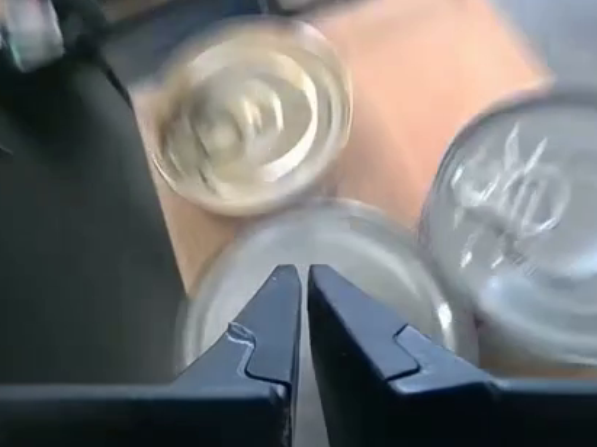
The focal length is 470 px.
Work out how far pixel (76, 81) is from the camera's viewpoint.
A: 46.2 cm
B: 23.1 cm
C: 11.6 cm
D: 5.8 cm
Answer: A
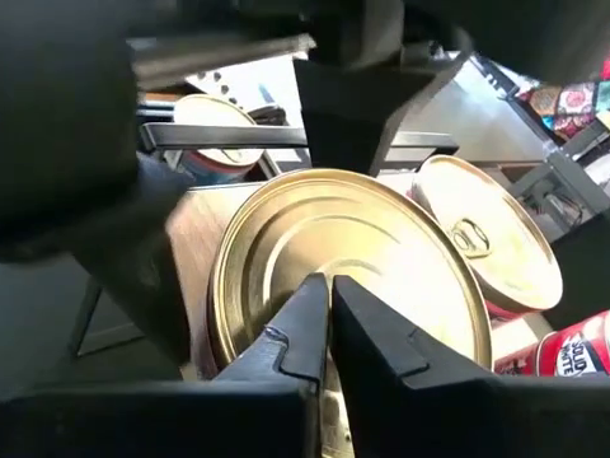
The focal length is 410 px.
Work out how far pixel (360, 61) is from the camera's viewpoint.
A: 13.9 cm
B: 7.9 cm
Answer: A
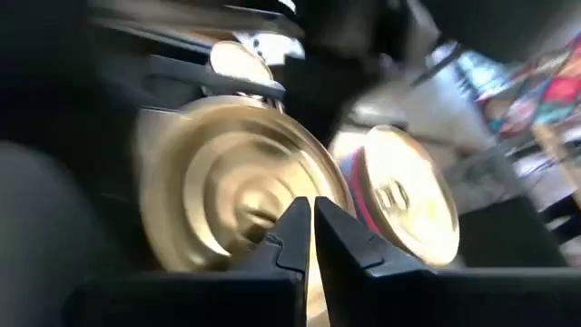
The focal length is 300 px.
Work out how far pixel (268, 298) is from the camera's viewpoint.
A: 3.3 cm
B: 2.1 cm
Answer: A
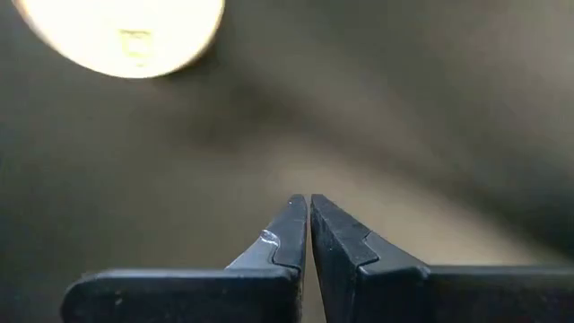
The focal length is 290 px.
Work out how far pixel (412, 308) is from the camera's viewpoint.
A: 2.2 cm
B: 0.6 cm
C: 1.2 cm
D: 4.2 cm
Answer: D
